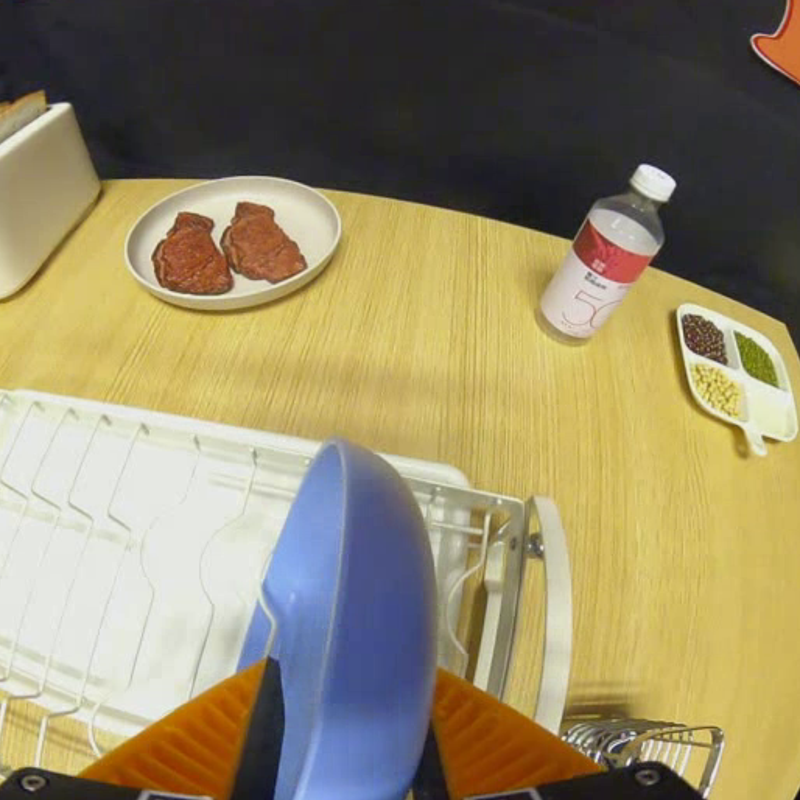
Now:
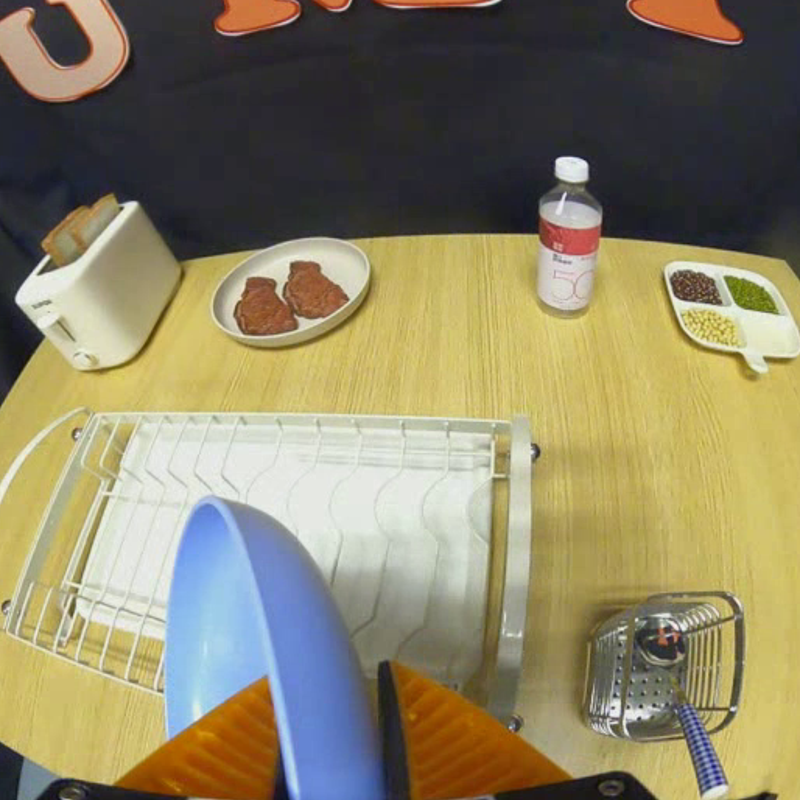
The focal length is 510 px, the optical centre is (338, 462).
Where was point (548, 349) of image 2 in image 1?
[542, 379]
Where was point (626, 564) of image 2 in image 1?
[595, 659]
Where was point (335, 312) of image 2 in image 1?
[286, 278]
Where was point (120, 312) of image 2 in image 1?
[9, 235]
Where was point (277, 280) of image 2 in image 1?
[217, 222]
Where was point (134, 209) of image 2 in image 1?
[62, 112]
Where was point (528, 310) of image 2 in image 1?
[523, 324]
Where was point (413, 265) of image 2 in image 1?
[391, 236]
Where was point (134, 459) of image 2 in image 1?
out of view
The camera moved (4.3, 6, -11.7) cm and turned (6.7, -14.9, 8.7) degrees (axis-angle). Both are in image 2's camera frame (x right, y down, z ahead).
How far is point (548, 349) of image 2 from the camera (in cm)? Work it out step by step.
In image 1: (542, 379)
Lens distortion: too large to triangulate
Depth by eye ≈ 44.7 cm
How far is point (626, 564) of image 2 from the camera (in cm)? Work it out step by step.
In image 1: (595, 659)
Lens distortion: too large to triangulate
Depth by eye ≈ 32.9 cm
